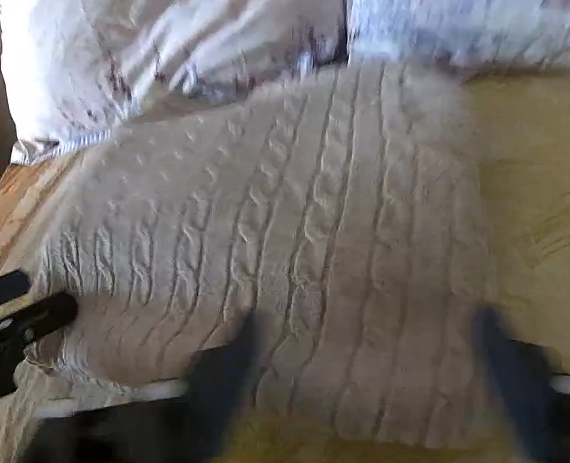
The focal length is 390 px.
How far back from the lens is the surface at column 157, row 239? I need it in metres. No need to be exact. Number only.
0.18
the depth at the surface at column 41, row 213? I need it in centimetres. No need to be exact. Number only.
38
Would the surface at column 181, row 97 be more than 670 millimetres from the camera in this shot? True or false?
False.
